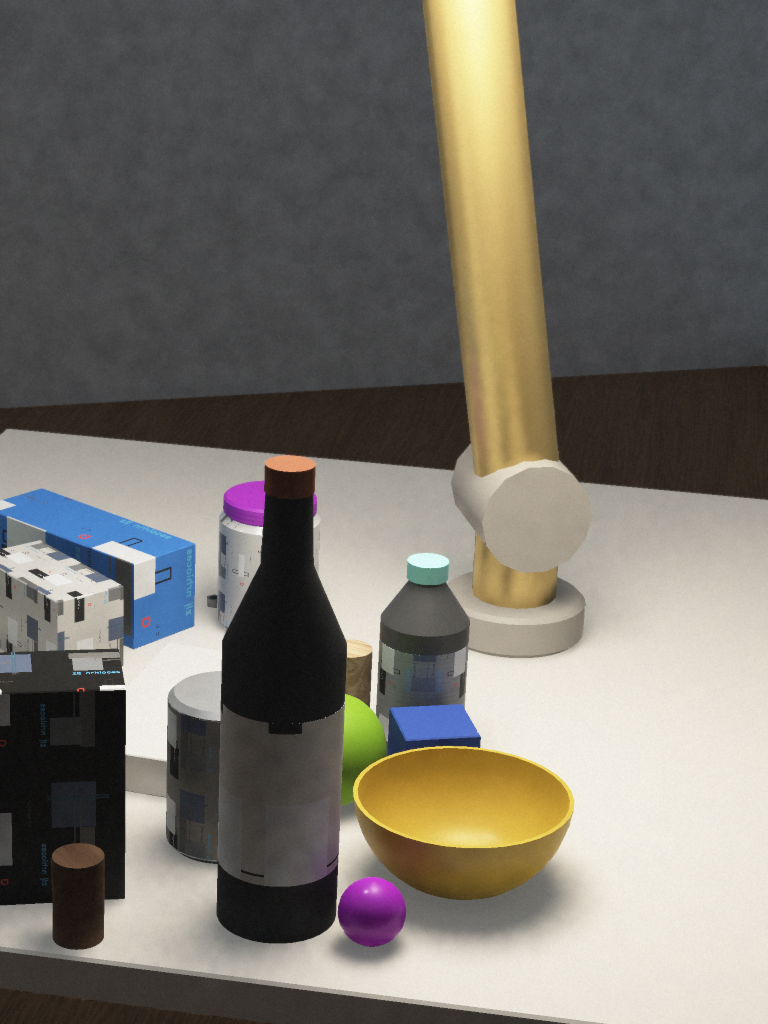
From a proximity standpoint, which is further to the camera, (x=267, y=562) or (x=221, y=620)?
(x=221, y=620)

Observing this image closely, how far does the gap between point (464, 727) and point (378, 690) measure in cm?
9.0

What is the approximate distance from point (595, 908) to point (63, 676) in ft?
1.224

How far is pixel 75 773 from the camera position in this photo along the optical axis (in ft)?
4.505

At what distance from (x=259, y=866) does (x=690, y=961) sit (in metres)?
0.274

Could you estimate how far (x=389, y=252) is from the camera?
5.245 m

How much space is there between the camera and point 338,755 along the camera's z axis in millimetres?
1350

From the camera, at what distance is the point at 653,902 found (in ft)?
4.711

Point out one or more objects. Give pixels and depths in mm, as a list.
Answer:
- cylinder (78, 896): 1338 mm
- bowl (464, 815): 1500 mm

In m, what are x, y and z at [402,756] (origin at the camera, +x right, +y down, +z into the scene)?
(0.012, 0.165, 1.490)

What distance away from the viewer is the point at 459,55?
1.648 m

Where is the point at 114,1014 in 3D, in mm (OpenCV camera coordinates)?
(-334, 623, 2735)

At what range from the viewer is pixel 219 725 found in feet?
4.658

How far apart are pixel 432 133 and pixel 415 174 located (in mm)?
103

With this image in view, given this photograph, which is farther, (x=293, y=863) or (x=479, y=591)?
(x=479, y=591)

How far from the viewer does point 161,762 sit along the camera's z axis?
5.037ft

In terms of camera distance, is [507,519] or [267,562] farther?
[507,519]

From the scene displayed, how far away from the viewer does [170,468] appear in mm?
2214
